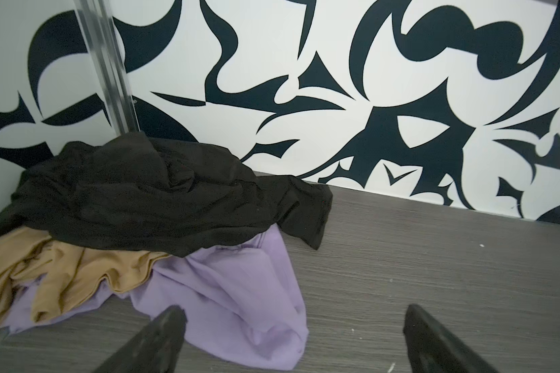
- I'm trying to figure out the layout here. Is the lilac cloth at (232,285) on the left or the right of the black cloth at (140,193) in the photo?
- right
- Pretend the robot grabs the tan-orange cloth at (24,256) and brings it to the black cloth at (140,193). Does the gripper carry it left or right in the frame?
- right
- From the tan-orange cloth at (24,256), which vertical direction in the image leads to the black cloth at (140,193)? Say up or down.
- up
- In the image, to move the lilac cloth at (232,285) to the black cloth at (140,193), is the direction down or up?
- up
